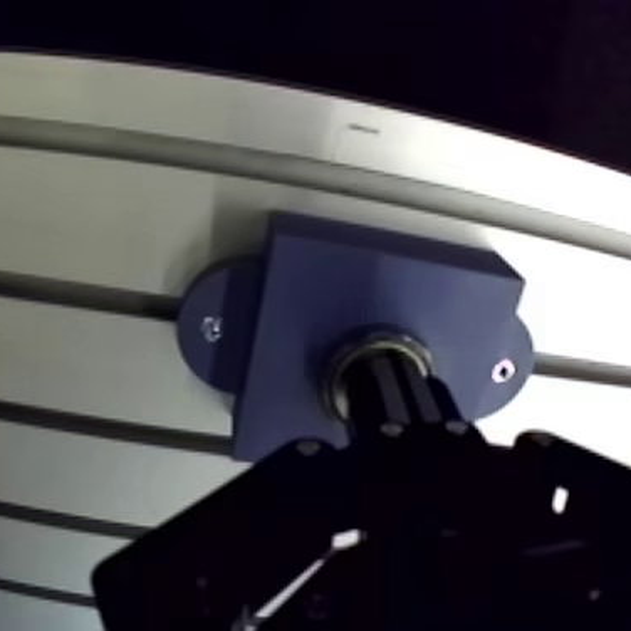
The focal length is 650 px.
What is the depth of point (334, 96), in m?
0.18
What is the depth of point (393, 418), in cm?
14.6
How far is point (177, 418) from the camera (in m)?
0.22
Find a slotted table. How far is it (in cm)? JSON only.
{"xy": [76, 353], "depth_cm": 20.9}
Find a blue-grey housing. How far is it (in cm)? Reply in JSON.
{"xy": [386, 302], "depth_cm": 17.9}
